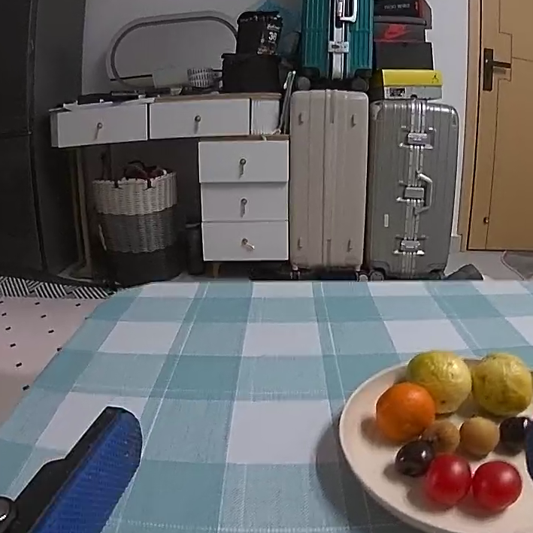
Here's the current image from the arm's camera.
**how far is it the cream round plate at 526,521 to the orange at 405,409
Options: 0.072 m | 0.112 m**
0.112 m

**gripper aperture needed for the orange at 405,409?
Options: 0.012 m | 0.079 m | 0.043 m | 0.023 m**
0.043 m

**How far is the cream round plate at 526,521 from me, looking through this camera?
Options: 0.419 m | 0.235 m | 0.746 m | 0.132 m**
0.235 m

